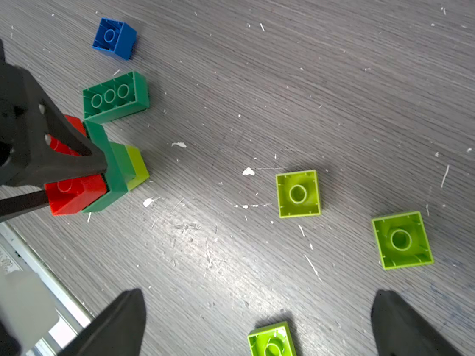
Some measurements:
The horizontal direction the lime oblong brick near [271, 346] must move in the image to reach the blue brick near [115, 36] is left.
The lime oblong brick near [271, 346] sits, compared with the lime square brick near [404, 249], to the left in the photo.
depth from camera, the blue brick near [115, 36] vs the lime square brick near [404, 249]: farther
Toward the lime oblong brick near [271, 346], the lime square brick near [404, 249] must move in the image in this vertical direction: down.
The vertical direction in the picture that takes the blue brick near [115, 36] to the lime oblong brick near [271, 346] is down.
